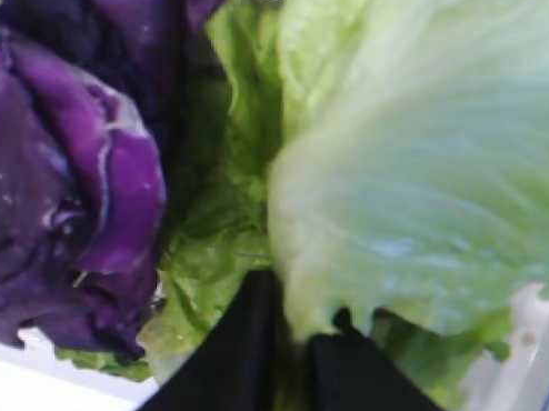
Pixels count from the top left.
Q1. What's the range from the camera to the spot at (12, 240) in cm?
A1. 10.6 centimetres

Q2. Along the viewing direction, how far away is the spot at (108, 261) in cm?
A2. 11.2 centimetres

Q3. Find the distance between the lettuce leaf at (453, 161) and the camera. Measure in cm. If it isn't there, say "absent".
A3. 8.9 centimetres

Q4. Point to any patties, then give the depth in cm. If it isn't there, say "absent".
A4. absent

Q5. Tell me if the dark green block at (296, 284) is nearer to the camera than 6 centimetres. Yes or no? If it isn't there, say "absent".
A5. absent

